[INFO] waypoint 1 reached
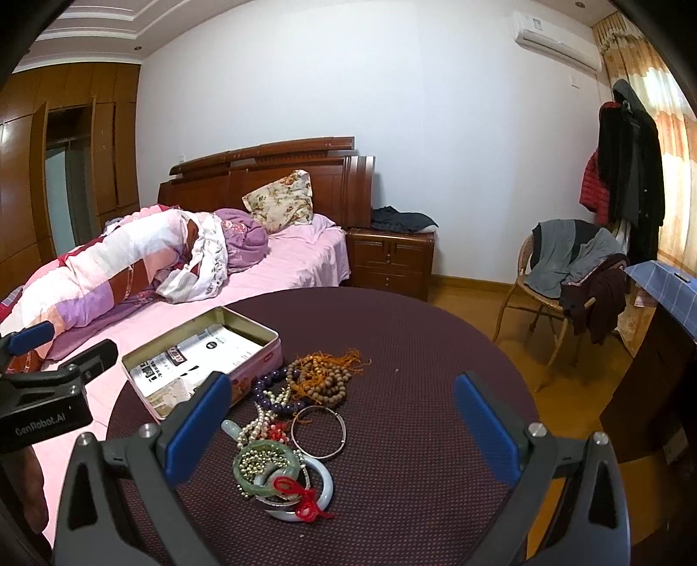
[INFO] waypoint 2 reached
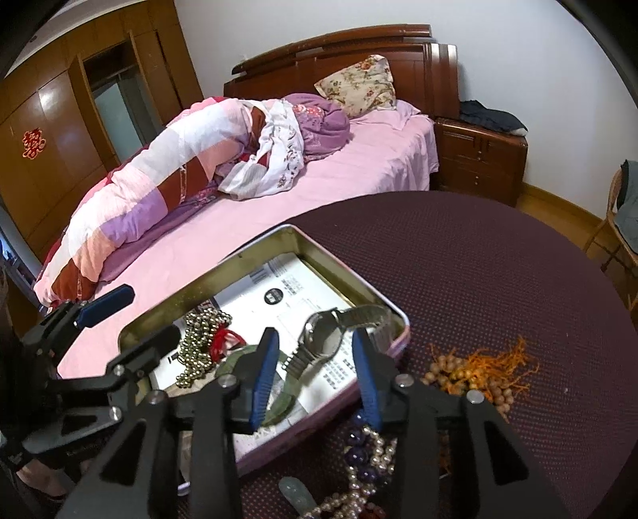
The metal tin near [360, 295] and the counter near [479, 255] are 145 mm apart.
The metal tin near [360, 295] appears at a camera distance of 182 mm.
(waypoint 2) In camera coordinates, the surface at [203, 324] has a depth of 198 mm.
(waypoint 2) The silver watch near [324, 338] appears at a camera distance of 173 mm.
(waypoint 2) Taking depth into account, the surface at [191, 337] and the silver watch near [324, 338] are 120 mm apart.
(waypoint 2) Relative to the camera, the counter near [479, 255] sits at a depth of 210 mm.
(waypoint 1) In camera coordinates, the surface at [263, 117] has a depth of 1704 mm.
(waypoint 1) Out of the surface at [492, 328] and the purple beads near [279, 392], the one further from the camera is the surface at [492, 328].
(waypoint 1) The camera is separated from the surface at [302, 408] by 287 mm.
